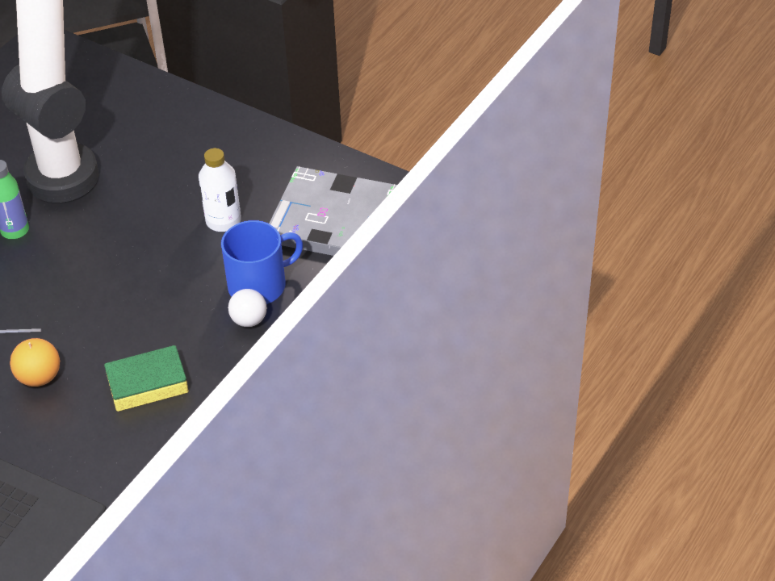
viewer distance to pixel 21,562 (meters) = 2.03
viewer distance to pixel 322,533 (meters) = 1.89
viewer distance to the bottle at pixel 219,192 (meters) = 2.39
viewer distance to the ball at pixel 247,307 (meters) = 2.27
